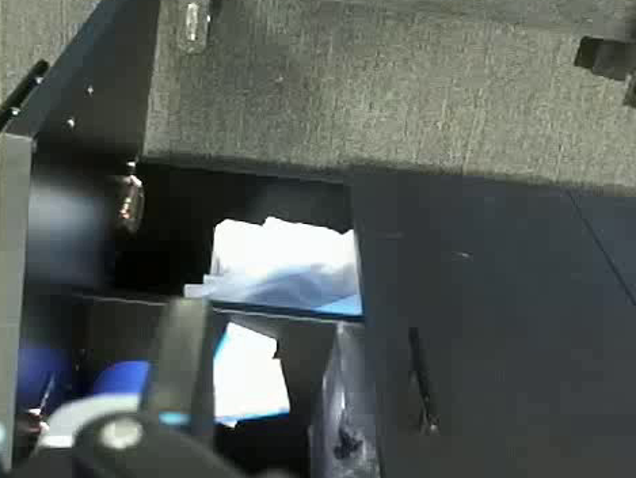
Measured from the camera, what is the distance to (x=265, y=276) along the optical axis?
49.41 inches

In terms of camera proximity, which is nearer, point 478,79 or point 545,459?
point 545,459

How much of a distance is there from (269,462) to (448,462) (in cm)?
33.6

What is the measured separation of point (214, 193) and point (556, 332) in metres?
0.564

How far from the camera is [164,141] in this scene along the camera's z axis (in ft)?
5.021

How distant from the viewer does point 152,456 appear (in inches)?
4.46

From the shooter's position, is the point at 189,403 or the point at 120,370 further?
the point at 120,370

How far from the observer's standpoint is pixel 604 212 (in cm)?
138.1

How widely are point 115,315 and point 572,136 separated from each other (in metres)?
0.792

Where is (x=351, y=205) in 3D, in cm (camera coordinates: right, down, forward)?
(4.5, -4.5, 133.9)

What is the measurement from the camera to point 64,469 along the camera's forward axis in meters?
0.119

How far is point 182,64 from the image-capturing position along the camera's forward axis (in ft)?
4.831

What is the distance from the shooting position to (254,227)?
1433 millimetres

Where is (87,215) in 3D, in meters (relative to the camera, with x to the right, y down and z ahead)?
(-0.217, -0.022, 0.937)

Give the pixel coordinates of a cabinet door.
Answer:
[101,93]

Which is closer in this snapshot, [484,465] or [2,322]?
[2,322]

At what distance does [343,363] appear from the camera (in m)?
1.076

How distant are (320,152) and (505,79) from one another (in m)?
0.302
